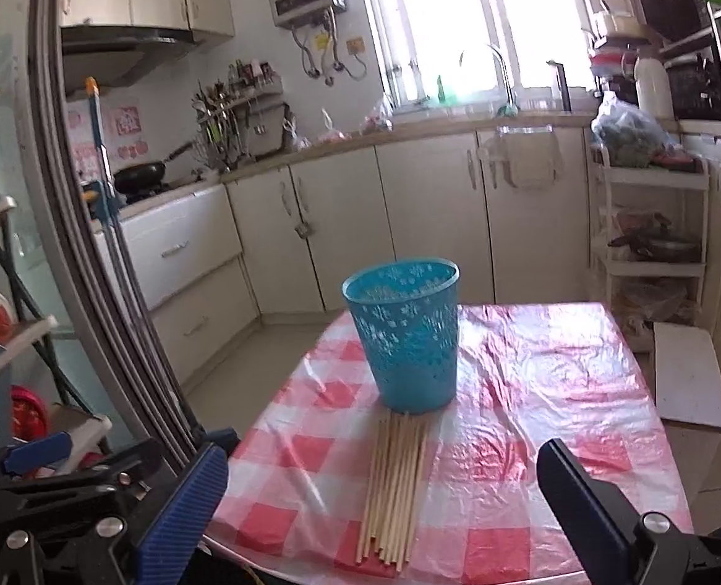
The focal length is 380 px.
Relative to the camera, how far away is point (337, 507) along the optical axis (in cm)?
32.7

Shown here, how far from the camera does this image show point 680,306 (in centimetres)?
92.3

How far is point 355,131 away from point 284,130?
0.375 metres

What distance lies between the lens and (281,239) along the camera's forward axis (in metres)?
1.622

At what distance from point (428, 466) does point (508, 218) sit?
1.093 meters

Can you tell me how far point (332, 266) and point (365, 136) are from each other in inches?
22.01

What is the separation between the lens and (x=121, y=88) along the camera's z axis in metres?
1.545

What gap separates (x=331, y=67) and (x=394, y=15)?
0.433 metres

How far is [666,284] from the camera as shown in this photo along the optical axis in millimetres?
961

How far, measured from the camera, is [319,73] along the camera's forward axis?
176.0cm

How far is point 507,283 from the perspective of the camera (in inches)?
53.22

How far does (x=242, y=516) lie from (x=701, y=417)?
745 mm

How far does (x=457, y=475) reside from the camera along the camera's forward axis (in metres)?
0.337

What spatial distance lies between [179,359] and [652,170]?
1725 millimetres

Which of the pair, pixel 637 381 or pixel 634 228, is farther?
pixel 634 228

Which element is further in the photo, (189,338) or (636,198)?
(189,338)

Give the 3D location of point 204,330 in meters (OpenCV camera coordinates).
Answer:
(-0.660, 0.145, 1.508)

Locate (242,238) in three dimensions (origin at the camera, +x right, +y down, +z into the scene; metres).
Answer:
(-0.545, -0.256, 1.691)

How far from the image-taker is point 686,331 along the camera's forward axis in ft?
2.222

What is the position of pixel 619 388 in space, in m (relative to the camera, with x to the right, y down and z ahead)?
(0.321, 0.110, 0.380)

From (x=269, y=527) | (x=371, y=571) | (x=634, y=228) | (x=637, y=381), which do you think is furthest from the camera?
(x=634, y=228)

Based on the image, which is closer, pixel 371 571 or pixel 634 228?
pixel 371 571

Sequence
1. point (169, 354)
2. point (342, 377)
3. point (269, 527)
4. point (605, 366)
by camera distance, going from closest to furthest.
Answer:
point (269, 527)
point (605, 366)
point (342, 377)
point (169, 354)
